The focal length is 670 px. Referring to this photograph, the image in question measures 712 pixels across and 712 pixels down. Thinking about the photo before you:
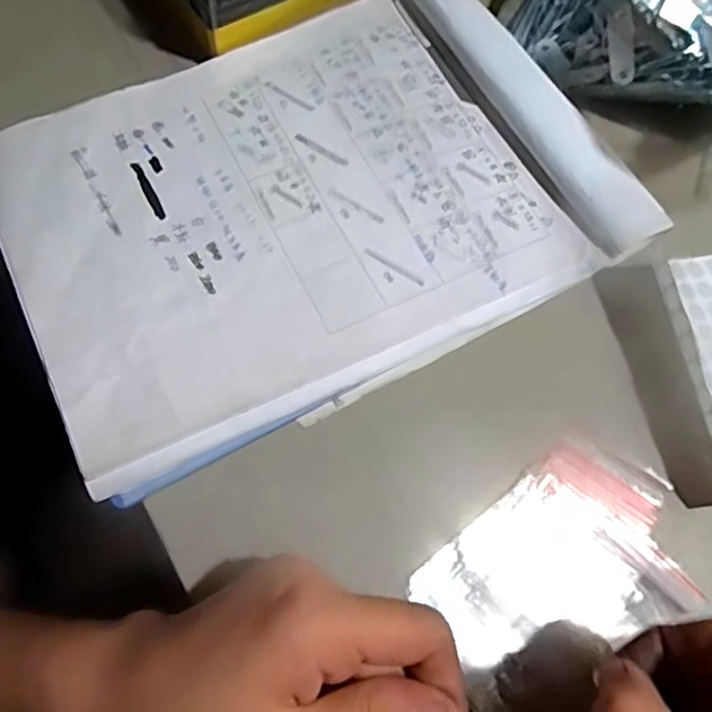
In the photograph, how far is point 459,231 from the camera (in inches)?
14.12

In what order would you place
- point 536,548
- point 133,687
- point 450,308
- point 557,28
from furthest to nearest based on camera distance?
point 557,28, point 450,308, point 536,548, point 133,687

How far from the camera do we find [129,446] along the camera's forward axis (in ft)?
0.996

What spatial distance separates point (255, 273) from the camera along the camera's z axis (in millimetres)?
345

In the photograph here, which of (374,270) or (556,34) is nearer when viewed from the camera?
(374,270)

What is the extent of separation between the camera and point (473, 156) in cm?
37.6

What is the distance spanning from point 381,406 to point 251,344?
0.072 m

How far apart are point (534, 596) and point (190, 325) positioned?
0.660ft

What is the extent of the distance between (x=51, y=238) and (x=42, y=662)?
20.3 centimetres

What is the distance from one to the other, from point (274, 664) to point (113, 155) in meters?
0.276

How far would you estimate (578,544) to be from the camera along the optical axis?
0.312 metres

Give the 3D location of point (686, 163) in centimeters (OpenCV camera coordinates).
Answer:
(19.0, -11.3, 40.6)

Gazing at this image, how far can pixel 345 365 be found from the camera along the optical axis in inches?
12.92

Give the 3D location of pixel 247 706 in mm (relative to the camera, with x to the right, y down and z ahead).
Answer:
(-36, 112, 218)

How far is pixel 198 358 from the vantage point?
32.6cm

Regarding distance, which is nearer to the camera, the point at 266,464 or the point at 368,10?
the point at 266,464

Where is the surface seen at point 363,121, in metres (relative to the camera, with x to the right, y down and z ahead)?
(0.004, -0.135, 0.379)

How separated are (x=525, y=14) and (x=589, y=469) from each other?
0.856 ft

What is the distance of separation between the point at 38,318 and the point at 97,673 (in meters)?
0.167

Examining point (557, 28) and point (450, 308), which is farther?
point (557, 28)

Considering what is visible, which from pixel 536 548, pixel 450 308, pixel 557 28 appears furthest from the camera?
pixel 557 28

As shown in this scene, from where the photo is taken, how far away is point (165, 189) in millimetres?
356

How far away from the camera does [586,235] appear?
0.366 m
